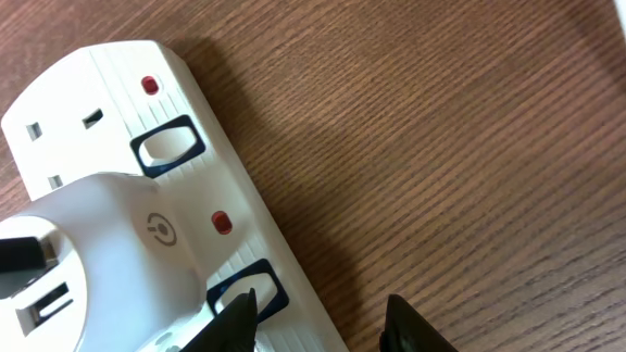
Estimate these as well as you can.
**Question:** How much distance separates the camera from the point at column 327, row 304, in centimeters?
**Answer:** 11.6 cm or so.

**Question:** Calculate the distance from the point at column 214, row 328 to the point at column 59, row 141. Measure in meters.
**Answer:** About 0.093 m.

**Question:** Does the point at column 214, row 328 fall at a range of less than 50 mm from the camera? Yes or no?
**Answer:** No.

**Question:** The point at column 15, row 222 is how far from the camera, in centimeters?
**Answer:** It's about 7.6 cm away.

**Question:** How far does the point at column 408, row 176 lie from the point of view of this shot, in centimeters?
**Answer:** Estimated at 11.4 cm.

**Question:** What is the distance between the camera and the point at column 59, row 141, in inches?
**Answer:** Approximately 4.7 in.

